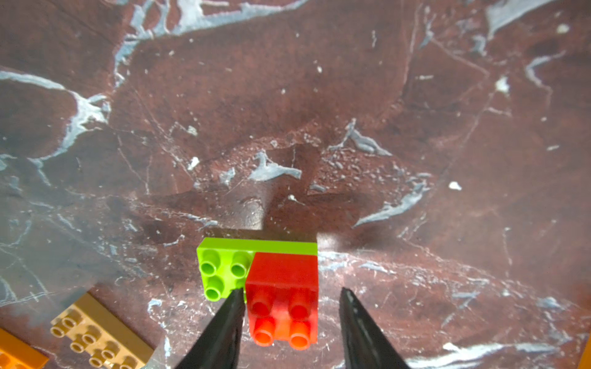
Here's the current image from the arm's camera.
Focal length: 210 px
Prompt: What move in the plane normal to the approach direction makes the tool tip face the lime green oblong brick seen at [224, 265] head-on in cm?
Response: 3.5 cm to the left, then 0.5 cm up

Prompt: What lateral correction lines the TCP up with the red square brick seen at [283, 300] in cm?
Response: 0.4 cm to the left

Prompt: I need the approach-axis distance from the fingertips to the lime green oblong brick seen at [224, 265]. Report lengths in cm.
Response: 1.4 cm

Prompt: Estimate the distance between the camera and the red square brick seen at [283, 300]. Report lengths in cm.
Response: 9.0 cm

